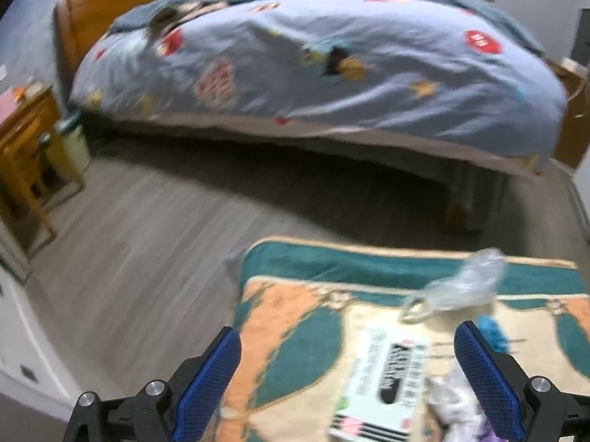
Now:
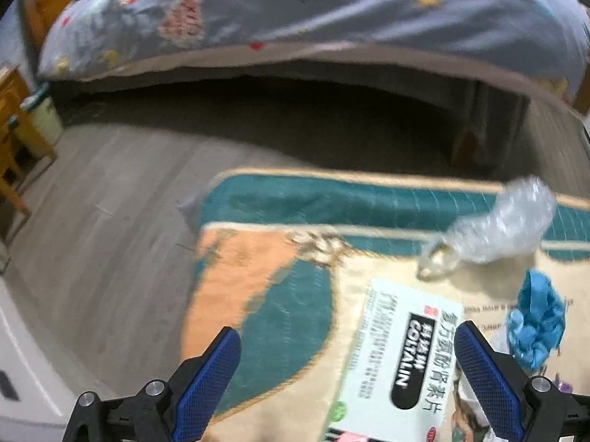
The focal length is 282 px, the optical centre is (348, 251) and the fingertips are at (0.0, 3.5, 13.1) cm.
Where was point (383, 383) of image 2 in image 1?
[373, 386]
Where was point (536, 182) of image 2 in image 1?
[492, 253]
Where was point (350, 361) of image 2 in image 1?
[352, 373]
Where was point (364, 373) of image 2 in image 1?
[360, 379]
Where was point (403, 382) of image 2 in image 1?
[387, 386]
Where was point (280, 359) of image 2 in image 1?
[304, 371]
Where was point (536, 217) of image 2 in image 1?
[489, 278]
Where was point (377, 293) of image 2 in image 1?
[372, 329]
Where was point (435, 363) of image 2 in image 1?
[410, 375]
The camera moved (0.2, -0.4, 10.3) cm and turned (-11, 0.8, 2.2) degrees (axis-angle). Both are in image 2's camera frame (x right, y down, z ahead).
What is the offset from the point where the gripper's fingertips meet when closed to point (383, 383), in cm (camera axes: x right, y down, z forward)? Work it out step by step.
In image 1: (373, 386)
Lens distortion: too large to triangulate
Depth ≈ 16.0 cm
Right of the camera ≈ 2.1 cm
Down from the camera ≈ 8.2 cm
Offset = (right, down, depth) - fingertips = (2.1, 8.2, 16.0) - (0.0, 3.5, 13.1) = (2.1, 4.7, 2.9) cm
Is that point where the fingertips would close? no
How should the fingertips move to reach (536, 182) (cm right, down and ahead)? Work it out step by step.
In image 1: (492, 253)
Lens distortion: too large to triangulate
Depth ≈ 20.9 cm
Right of the camera ≈ 17.1 cm
Down from the camera ≈ -6.2 cm
Offset = (right, down, depth) - fingertips = (17.1, -6.2, 20.9) - (0.0, 3.5, 13.1) = (17.1, -9.7, 7.8) cm
Is that point where the fingertips would close? no
